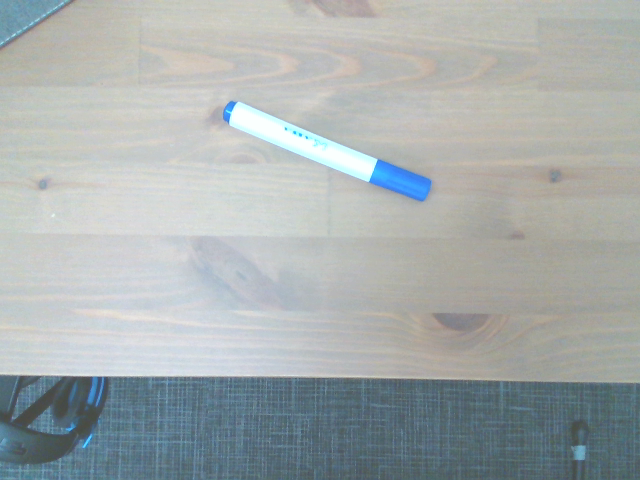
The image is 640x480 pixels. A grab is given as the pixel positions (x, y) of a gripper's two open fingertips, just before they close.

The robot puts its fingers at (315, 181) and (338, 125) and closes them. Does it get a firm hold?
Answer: Yes

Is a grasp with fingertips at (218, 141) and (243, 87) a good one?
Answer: No

